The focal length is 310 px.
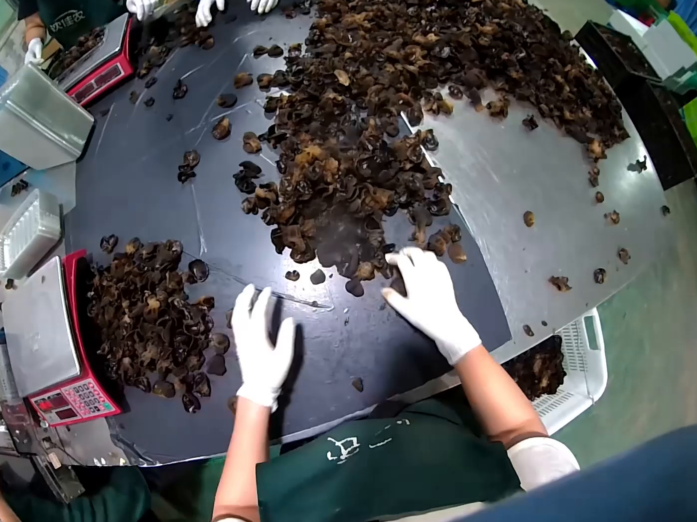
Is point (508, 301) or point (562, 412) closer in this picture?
point (508, 301)

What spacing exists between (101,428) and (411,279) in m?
0.678

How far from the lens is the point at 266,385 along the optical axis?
1.174ft

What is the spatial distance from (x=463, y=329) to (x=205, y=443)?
465mm

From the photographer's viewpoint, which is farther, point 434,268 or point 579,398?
point 579,398

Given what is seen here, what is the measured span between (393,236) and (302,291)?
166 mm

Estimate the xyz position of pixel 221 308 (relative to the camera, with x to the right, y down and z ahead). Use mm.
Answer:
(-201, 74, 451)

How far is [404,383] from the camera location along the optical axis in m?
0.448

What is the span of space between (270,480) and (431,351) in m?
0.303

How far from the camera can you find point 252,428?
0.340 m

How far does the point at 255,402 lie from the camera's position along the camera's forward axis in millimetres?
350

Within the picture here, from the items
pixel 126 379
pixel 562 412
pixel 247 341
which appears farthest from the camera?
pixel 562 412

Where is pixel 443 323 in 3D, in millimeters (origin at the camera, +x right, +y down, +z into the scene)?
(125, 81, 381)

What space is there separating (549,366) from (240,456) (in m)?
0.972

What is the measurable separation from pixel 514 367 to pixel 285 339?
81.0 centimetres

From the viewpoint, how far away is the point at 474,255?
477mm

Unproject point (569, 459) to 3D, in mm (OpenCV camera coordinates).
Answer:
(233, 202, 204)

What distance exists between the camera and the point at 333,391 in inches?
17.29

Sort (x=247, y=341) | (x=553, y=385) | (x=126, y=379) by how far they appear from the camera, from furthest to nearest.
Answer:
(x=553, y=385) > (x=126, y=379) > (x=247, y=341)

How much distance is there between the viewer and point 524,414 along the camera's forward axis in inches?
12.06

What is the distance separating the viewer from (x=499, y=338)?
45.6 centimetres

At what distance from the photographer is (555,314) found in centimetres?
46.5

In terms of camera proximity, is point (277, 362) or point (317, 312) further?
point (317, 312)
